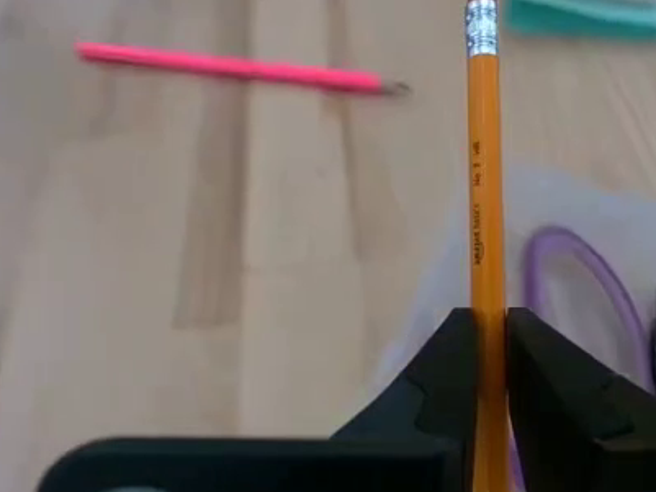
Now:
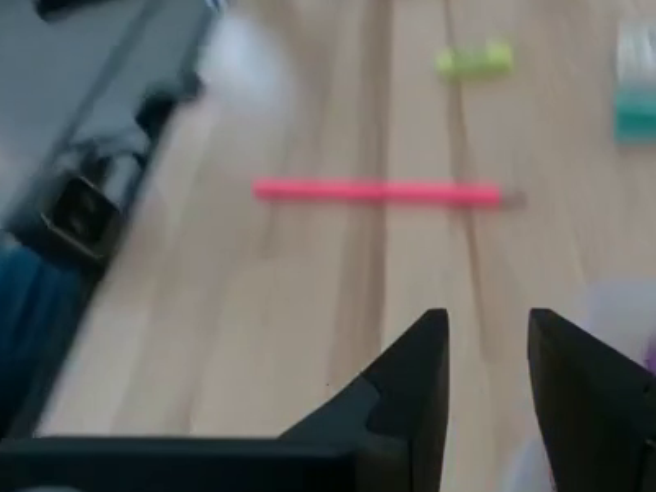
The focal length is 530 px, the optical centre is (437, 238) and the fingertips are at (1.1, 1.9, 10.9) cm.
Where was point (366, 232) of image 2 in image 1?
[225, 111]
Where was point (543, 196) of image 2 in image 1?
[428, 87]
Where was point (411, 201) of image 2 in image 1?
[279, 81]
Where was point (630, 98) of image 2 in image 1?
out of view
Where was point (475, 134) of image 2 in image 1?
[354, 11]
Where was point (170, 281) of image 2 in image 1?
out of view
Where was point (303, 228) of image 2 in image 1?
[147, 100]
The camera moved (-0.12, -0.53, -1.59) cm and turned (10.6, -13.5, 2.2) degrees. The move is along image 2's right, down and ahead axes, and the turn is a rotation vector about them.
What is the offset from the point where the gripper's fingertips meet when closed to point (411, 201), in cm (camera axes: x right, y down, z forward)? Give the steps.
Same point in image 1: (279, 81)
Lens distortion: small, but the point shifts too little to triangulate reliably
Estimated depth ~ 29.2 cm
Right of the camera = (x - centre x) * depth / focal length = (411 - 437) * 29.2 / 530 = -1.4 cm
Down from the camera = (y - centre y) * depth / focal length = (201 - 238) * 29.2 / 530 = -2.0 cm
From the fingertips = (right, down, depth) - fingertips = (-1.4, -2.0, 29.2) - (1.1, 1.9, 10.9) = (-2.5, -3.9, 18.3) cm
Between the fingers? no
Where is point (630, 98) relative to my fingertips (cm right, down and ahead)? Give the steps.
Same point in image 1: out of view, so can't triangulate
Estimated depth ~ 27.0 cm
Right of the camera = (x - centre x) * depth / focal length = (630 - 437) * 27.0 / 530 = 9.8 cm
Down from the camera = (y - centre y) * depth / focal length = (98 - 238) * 27.0 / 530 = -7.1 cm
From the fingertips = (right, down, depth) - fingertips = (9.8, -7.1, 27.0) - (1.1, 1.9, 10.9) = (8.7, -9.0, 16.1) cm
Between the fingers? no
